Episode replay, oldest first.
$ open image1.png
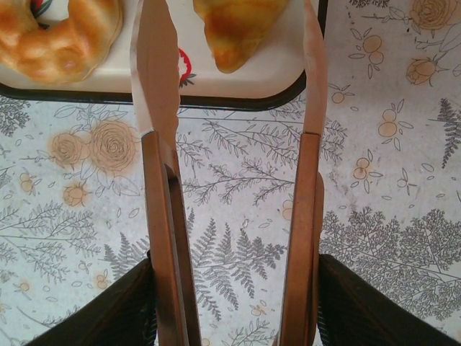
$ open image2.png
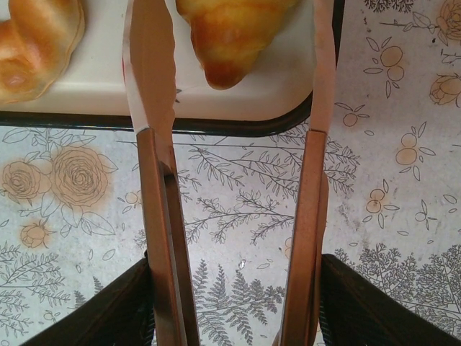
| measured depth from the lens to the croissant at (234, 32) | 13 cm. |
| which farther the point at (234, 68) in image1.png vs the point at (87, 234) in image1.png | The point at (87, 234) in image1.png. |
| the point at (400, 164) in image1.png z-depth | 21 cm. |
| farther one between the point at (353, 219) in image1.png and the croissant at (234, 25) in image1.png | The point at (353, 219) in image1.png. |
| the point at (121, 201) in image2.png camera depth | 19 cm. |
